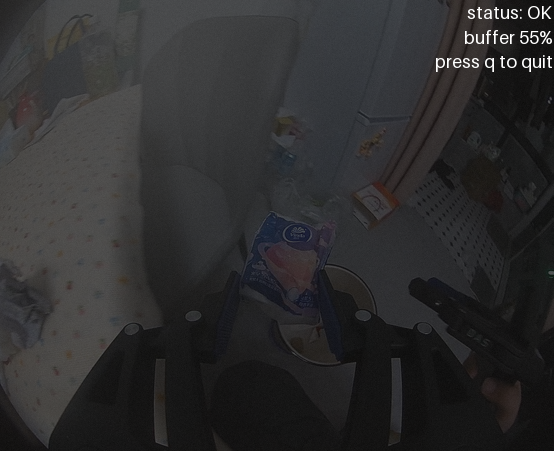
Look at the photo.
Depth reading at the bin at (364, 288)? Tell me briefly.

474 mm from the camera.

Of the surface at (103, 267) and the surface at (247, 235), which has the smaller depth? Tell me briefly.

Closer: the surface at (103, 267)

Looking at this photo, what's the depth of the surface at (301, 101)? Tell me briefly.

Somewhere near 941 mm.

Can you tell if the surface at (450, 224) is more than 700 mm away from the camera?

yes

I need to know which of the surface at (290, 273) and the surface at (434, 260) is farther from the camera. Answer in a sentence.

That would be the surface at (434, 260).

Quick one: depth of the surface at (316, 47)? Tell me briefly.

Roughly 682 mm from the viewpoint.

